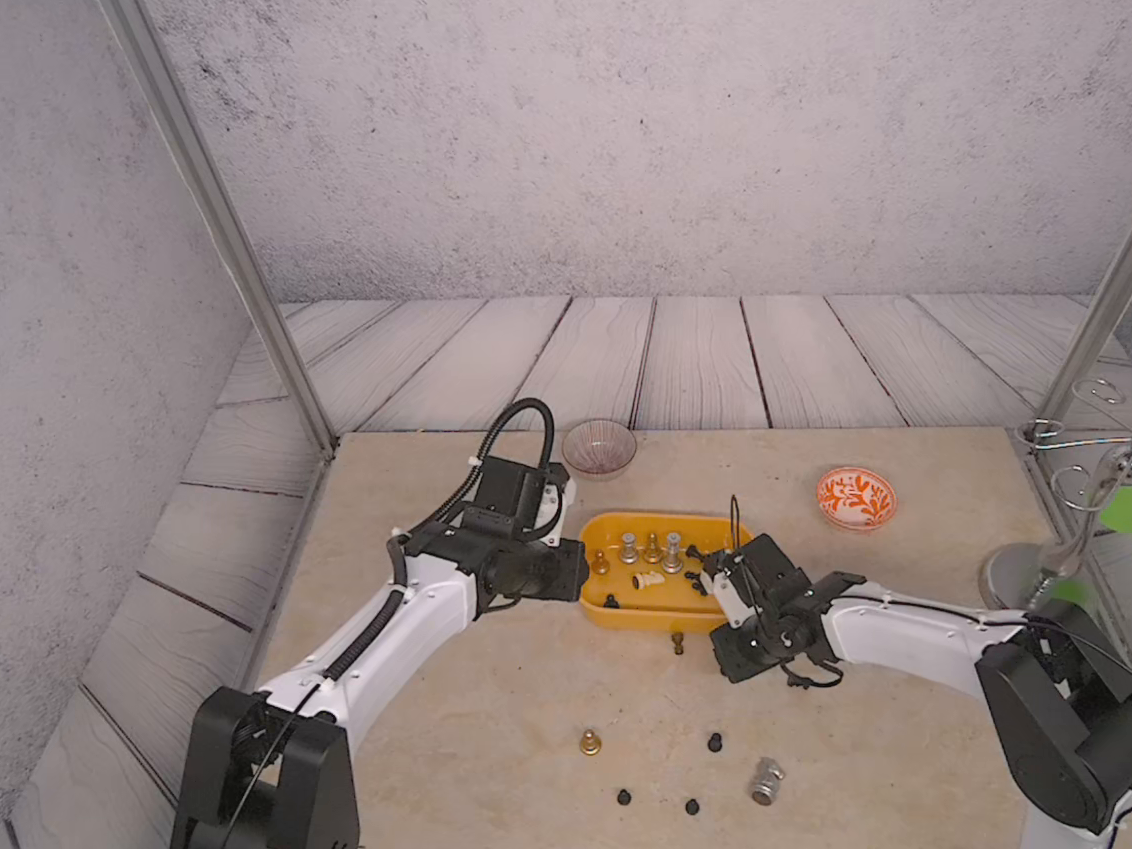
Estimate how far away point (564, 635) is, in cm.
100.7
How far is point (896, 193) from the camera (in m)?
0.969
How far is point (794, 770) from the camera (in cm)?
88.1
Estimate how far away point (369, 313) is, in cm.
110.0
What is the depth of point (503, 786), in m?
0.876
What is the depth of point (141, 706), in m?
0.815
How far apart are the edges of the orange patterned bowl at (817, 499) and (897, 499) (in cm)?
11.3
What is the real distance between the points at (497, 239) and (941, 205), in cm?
58.5
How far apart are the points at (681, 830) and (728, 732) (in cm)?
12.7
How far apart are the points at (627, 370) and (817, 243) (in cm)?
33.9
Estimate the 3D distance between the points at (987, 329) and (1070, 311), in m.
0.112
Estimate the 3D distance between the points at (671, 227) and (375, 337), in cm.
47.3
